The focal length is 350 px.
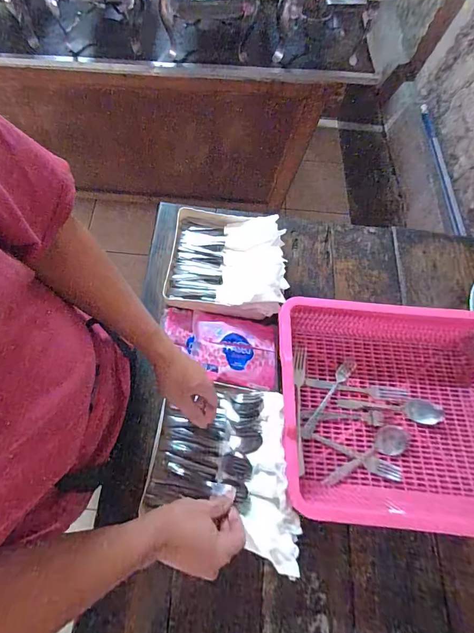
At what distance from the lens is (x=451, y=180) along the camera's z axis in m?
1.53

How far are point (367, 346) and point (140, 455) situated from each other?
1.519 feet

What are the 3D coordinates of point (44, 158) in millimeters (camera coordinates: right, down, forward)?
(-200, -165, 309)

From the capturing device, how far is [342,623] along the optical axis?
674 millimetres

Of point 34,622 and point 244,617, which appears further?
point 244,617

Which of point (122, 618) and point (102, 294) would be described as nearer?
point (102, 294)

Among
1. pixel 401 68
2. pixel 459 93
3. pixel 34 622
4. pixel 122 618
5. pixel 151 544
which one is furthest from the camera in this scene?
pixel 401 68

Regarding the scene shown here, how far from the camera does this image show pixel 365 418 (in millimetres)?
726

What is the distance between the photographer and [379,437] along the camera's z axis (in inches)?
28.54

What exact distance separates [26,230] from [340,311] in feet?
1.75

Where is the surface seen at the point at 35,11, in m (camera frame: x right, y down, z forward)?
(-0.494, -0.750, 0.639)

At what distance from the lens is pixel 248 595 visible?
694mm

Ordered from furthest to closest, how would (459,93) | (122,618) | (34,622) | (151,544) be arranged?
(459,93)
(122,618)
(151,544)
(34,622)

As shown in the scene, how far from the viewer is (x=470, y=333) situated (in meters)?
0.73

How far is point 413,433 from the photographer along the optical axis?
733mm

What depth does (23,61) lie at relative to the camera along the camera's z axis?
75.1 centimetres

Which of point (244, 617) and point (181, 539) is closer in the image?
point (181, 539)

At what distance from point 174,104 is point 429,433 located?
0.95 meters

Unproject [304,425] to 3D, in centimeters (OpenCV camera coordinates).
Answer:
(10.4, 16.1, 70.9)

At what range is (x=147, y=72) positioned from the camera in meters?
0.79

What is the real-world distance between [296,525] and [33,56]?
1.17m

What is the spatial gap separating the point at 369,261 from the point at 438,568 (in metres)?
0.51

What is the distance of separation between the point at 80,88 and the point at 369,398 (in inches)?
40.87
